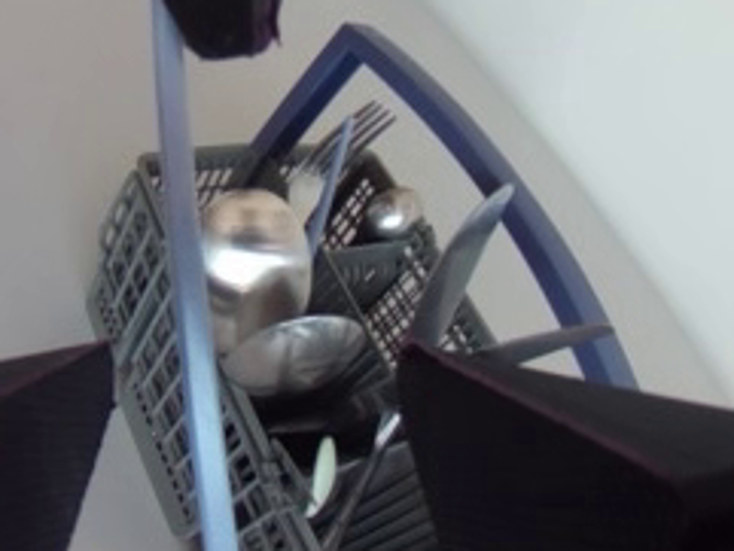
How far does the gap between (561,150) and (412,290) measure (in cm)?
51.9

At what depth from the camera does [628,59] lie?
738 mm

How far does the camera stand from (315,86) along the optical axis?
0.987 feet

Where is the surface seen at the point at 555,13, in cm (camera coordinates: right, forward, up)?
(24.1, 79.0, 31.3)

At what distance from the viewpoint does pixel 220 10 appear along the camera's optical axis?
88 mm

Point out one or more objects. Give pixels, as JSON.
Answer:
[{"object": "blue utensil", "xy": [187, 275]}]

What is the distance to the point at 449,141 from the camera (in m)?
0.25

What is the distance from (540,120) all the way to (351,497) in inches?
26.18

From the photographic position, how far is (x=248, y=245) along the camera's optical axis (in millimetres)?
213

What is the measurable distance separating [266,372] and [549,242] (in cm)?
10.5

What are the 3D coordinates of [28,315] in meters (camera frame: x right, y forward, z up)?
(-0.182, 0.346, -0.026)

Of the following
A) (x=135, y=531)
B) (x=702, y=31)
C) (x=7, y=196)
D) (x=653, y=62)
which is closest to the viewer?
(x=135, y=531)

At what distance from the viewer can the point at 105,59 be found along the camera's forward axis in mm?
502

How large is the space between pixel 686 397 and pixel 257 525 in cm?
55.0

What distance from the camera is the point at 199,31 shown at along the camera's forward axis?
91mm

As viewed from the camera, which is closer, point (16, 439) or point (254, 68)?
point (16, 439)

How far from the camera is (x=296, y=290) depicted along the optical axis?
22.1 cm

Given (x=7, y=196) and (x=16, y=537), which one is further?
(x=7, y=196)
